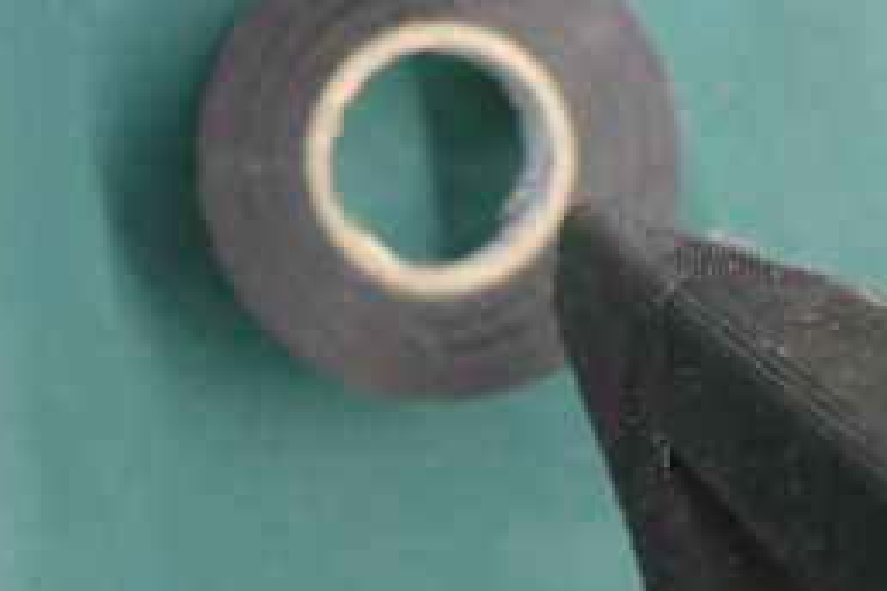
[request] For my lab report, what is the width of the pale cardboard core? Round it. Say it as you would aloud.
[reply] four centimetres
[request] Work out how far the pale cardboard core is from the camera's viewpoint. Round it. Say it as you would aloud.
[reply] thirty centimetres
